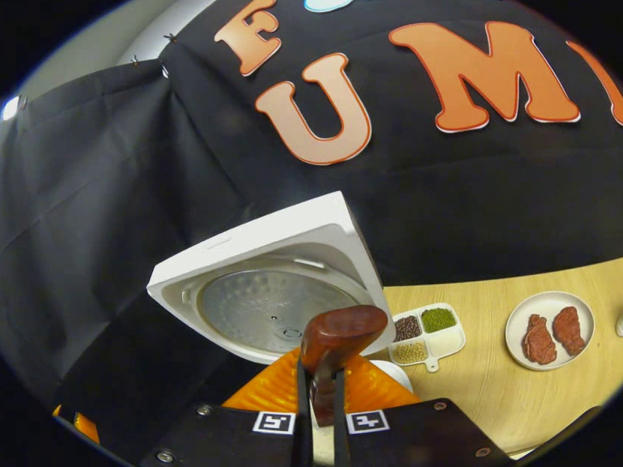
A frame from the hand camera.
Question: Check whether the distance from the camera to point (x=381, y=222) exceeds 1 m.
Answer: no

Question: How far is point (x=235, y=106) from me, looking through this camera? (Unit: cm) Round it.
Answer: It's 61 cm away.

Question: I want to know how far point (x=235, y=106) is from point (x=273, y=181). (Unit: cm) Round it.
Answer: 30 cm

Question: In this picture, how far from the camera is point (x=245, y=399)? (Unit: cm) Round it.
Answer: It's 7 cm away.

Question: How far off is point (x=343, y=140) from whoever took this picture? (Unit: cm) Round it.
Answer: The camera is 54 cm from point (x=343, y=140).

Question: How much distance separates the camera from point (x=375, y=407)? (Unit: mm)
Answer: About 69 mm from the camera.

